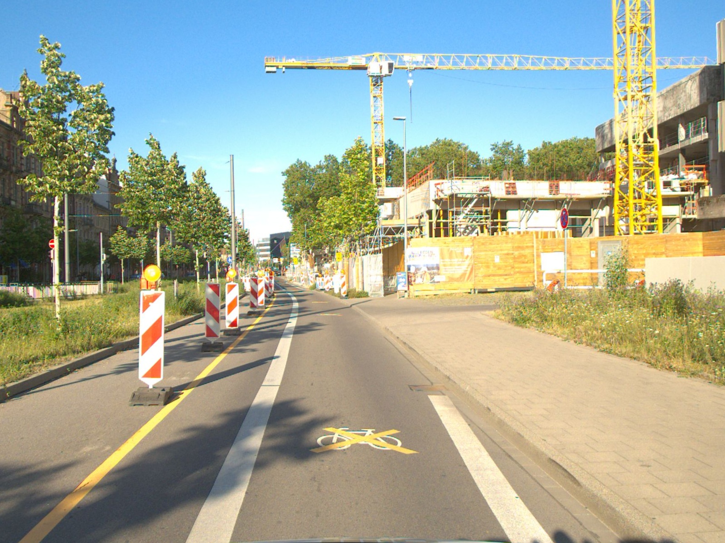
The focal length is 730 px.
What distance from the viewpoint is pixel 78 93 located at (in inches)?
591

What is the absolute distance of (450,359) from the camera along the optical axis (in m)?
12.1

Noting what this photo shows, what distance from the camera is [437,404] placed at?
28.8 ft

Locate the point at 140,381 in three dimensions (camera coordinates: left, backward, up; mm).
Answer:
(3210, -10500, -1515)

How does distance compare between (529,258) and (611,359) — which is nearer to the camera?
(611,359)

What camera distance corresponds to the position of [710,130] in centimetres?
5760

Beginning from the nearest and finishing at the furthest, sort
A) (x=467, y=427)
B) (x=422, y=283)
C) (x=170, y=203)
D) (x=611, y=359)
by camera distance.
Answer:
(x=467, y=427), (x=611, y=359), (x=170, y=203), (x=422, y=283)

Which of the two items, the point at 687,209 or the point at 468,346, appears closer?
the point at 468,346

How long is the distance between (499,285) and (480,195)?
1571 cm

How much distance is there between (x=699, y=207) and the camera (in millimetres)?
53447

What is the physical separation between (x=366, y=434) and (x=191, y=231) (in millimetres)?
28914

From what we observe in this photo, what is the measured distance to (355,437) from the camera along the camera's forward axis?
23.4 feet

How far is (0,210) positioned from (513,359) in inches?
2926

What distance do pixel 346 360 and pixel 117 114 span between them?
23.5ft

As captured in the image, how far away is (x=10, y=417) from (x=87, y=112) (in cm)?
957

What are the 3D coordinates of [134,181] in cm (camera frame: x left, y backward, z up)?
(796, -2532, 299)

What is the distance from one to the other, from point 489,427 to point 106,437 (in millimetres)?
3784

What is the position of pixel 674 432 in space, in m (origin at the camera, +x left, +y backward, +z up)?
(-2.71, -6.46, -1.34)

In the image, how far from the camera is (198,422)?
25.1ft

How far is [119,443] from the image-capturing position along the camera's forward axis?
658cm

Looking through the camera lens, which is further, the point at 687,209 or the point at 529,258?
the point at 687,209

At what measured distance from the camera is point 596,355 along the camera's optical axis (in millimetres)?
11808

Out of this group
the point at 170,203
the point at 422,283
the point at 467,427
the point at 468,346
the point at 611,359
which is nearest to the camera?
the point at 467,427
